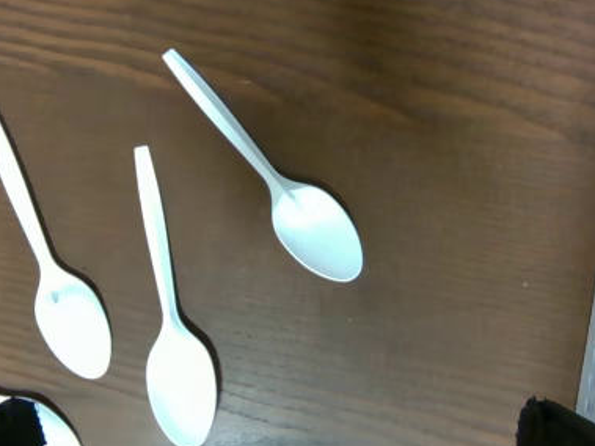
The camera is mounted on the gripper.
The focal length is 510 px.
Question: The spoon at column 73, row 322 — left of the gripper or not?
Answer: yes

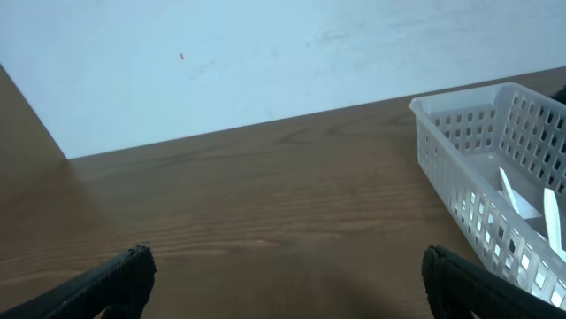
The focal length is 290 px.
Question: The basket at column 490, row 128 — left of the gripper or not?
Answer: no

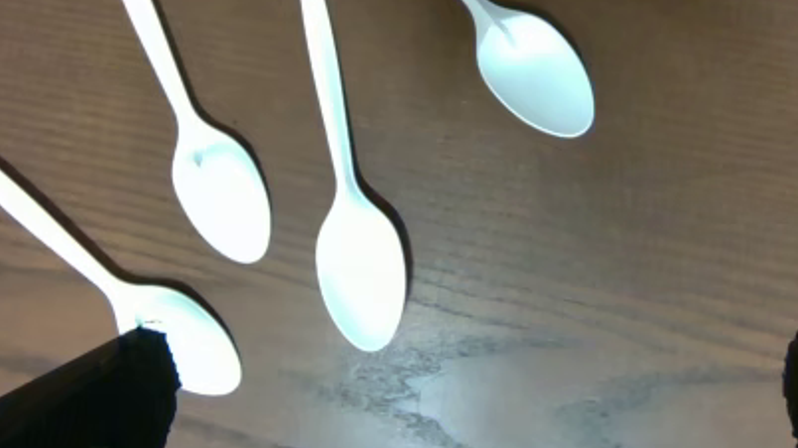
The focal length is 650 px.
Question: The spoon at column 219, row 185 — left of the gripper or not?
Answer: yes

